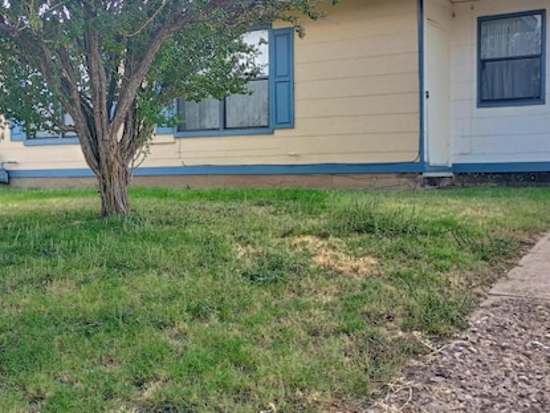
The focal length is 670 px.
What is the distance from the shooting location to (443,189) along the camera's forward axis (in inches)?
380

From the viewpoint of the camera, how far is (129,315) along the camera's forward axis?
3613 mm

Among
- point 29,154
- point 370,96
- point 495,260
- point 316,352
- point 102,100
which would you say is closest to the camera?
point 316,352

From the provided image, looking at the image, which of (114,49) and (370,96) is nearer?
(114,49)

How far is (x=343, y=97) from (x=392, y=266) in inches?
235

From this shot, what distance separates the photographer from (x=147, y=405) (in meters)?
2.76

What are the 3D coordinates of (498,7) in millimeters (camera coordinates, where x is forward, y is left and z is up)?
(9905, -3352, 2975)

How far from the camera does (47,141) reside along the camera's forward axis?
518 inches

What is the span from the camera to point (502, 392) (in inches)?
116

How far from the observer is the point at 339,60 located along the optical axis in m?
10.1

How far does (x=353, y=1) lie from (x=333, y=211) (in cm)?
496

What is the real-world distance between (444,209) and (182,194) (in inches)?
137

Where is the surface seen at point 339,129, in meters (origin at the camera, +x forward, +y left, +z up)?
(10.15, -0.99, 1.17)

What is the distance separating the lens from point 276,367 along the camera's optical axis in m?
3.04

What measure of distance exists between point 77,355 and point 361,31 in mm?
7820

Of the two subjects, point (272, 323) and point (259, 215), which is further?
point (259, 215)

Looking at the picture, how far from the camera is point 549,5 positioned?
9.55m

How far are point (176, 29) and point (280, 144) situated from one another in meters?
5.34

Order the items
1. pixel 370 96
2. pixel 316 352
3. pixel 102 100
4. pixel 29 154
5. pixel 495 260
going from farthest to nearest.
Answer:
pixel 29 154
pixel 370 96
pixel 102 100
pixel 495 260
pixel 316 352

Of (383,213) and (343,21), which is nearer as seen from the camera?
(383,213)

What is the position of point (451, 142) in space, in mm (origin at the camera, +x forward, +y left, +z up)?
(10404, -2760, 996)

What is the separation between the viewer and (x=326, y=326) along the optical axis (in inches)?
139

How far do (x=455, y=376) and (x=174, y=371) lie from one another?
51.3 inches
